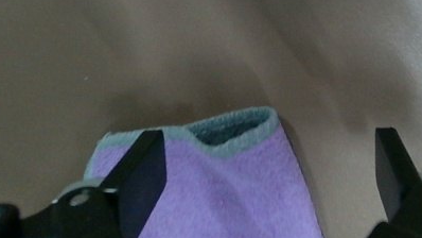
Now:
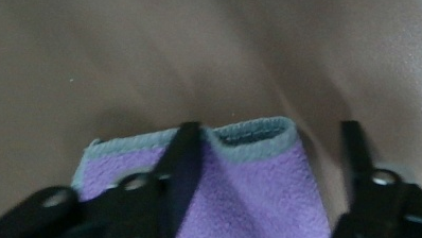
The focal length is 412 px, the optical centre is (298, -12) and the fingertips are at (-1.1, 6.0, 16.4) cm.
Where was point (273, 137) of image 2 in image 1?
[257, 126]
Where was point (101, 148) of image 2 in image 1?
[107, 140]
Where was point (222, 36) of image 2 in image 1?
[225, 31]
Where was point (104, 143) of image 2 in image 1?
[111, 136]
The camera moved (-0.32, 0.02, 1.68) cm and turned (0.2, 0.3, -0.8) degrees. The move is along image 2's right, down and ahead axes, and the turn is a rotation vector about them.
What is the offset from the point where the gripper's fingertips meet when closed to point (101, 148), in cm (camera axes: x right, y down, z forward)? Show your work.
Match in image 1: (107, 140)
Lens distortion: small
With the camera's turn undone = (107, 140) rotated by (-0.2, -0.3, 0.8) degrees = (102, 139)
Shift in y = 139 - 148 = -9 px, too small to triangulate
Depth by eye ≈ 15.0 cm
Right of the camera = (x - centre x) * depth / focal length = (101 - 298) * 15.0 / 412 = -7.2 cm
Down from the camera = (y - centre y) * depth / focal length = (148 - (-12)) * 15.0 / 412 = 5.8 cm
From the fingertips = (right, down, depth) - fingertips = (-7.2, 5.8, 15.0) - (-1.1, 6.0, 16.4) = (-6.1, -0.2, -1.4) cm
Would closing now pinch that exact spot? no
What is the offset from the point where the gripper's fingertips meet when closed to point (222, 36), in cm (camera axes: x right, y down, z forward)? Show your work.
Match in image 1: (225, 31)
Lens distortion: small
With the camera's turn undone = (225, 31) rotated by (-0.2, -0.3, 0.8) degrees = (222, 31)
Shift in y = 31 - 36 = -5 px, too small to triangulate
Depth by eye ≈ 15.4 cm
Right of the camera = (x - centre x) * depth / focal length = (222 - 298) * 15.4 / 412 = -2.8 cm
Down from the camera = (y - centre y) * depth / focal length = (36 - (-12)) * 15.4 / 412 = 1.8 cm
From the fingertips = (right, down, depth) - fingertips = (-2.8, 1.8, 15.4) - (-1.1, 6.0, 16.4) = (-1.7, -4.2, -1.0) cm
Would closing now pinch that exact spot? no
